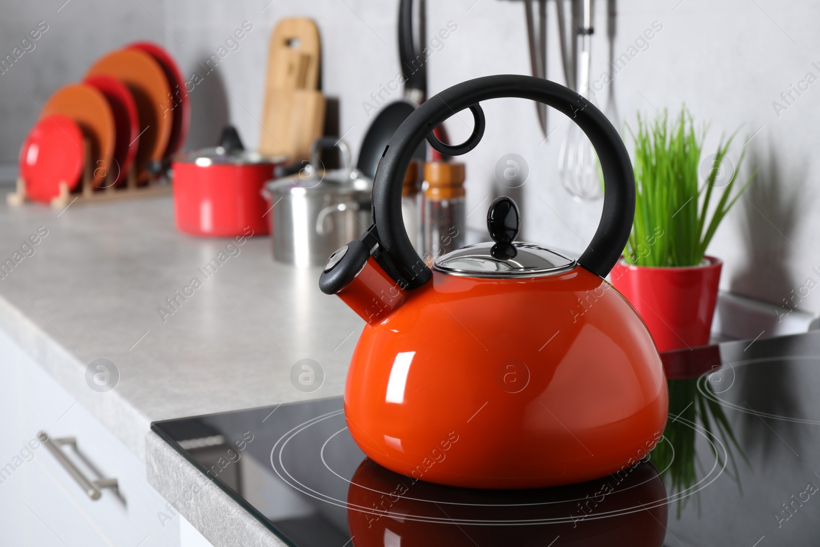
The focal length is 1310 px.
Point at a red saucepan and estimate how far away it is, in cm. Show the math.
Pixel: (222, 189)
Edge pixels: (176, 226), (283, 157)
Size in the image = sqrt((283 - 176)^2 + (226 - 157)^2) = 127 px
Real size: about 16.6 cm
Distance = focal length * real size / size in the image = 1310 * 16.6 / 127 = 171.2 cm
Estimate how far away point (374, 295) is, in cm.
87.8
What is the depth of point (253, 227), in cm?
173.7
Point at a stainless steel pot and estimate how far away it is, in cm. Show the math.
Pixel: (318, 208)
Edge pixels: (281, 261), (348, 149)
Size in the image = sqrt((348 - 281)^2 + (261 - 149)^2) = 131 px
Real size: about 15.3 cm
Distance = focal length * real size / size in the image = 1310 * 15.3 / 131 = 153.0 cm
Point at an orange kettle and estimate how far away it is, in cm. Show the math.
Pixel: (499, 328)
Edge pixels: (457, 85), (526, 485)
Size in the image = sqrt((526 - 457)^2 + (485 - 85)^2) = 406 px
Real size: about 26.7 cm
Distance = focal length * real size / size in the image = 1310 * 26.7 / 406 = 86.2 cm
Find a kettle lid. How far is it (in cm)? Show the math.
Pixel: (504, 250)
Edge pixels: (433, 262), (574, 258)
Size in the image = sqrt((574 - 433)^2 + (262 - 258)^2) = 141 px
Real size: about 9.6 cm
Distance = focal length * real size / size in the image = 1310 * 9.6 / 141 = 89.2 cm
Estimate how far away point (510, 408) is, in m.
0.85
